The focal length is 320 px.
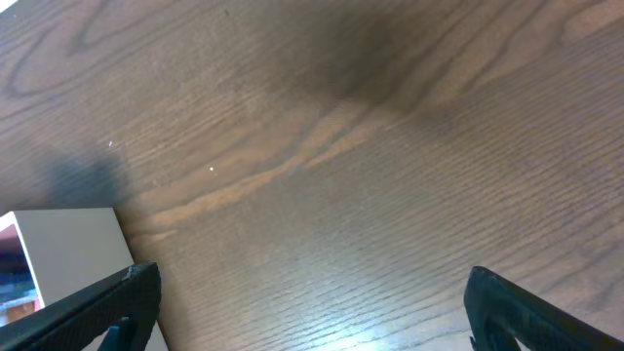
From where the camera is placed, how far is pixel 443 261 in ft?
0.808

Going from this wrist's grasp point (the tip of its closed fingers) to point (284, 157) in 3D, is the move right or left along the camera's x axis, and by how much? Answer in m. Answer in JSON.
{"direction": "left", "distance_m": 0.022}

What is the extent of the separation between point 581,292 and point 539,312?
22.0cm

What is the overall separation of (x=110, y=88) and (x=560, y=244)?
0.434m

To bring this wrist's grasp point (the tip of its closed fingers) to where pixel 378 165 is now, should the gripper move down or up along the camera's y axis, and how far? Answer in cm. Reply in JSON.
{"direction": "up", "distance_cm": 4.2}

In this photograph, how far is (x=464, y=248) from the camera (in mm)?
243

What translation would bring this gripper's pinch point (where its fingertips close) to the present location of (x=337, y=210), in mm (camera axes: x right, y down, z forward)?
(25, -4, 174)

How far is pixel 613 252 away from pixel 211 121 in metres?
0.336

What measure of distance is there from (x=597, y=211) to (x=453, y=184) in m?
0.097

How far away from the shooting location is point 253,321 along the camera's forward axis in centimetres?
28.0

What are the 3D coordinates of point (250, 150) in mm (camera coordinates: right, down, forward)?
(-54, -22, 292)

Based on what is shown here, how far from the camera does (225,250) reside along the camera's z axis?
291mm

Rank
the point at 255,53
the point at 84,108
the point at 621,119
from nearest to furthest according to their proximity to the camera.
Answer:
the point at 621,119 < the point at 255,53 < the point at 84,108

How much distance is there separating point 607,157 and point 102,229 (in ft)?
1.382

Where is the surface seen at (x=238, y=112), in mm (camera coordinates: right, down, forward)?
(-67, -58, 298)

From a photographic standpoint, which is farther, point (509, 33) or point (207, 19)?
point (207, 19)

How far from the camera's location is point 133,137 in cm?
32.5

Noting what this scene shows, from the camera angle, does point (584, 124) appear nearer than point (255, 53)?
Yes

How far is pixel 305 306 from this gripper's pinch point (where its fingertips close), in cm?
19.2

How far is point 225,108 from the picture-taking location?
30.1cm

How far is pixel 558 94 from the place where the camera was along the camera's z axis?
9.25 inches

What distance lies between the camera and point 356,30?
27.6cm

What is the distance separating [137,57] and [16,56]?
0.571 ft

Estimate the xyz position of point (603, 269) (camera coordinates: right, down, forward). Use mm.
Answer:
(207, 67, 221)

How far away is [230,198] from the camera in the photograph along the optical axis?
29.4 centimetres

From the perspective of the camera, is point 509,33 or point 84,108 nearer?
point 509,33

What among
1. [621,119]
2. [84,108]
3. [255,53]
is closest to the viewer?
[621,119]
